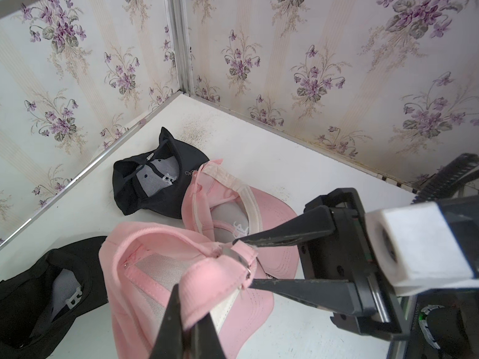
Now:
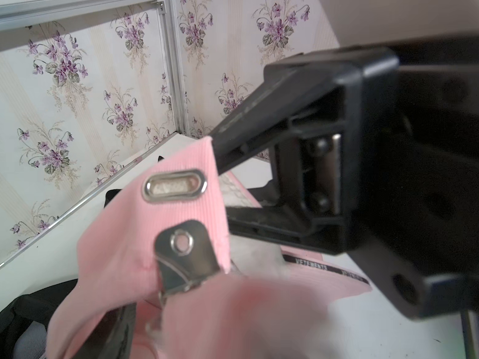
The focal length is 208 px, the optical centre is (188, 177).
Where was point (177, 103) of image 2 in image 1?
[181, 59]
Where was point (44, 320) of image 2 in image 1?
[72, 268]
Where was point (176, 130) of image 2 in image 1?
[180, 89]
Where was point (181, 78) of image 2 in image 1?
[186, 31]
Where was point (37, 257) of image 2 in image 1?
[58, 216]
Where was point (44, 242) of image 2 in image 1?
[63, 203]
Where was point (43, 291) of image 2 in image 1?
[68, 246]
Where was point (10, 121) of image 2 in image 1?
[16, 94]
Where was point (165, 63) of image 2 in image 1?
[168, 14]
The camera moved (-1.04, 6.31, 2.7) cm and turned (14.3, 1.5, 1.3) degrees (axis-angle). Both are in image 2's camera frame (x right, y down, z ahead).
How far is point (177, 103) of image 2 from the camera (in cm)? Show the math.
In image 1: (181, 59)
Lens distortion: small, but non-square pixels can throw off triangulation
Estimated depth ≈ 76.2 cm
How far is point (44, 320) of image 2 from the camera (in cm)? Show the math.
In image 1: (72, 268)
Lens distortion: small, but non-square pixels can throw off triangulation
Estimated depth ≈ 33.3 cm
